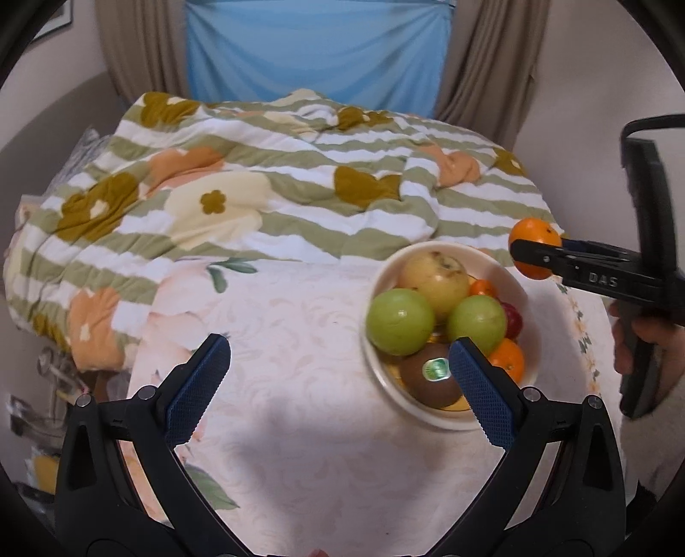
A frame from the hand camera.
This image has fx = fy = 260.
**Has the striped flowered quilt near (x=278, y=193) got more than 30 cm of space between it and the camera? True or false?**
true

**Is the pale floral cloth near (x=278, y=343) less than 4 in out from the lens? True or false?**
false

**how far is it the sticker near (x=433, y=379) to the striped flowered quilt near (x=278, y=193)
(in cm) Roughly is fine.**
around 55 cm

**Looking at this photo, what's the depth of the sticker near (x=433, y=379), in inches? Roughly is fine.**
around 7 in

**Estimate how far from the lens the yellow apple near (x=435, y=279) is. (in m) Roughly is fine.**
around 0.22 m

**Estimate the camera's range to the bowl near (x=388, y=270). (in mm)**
around 261 mm

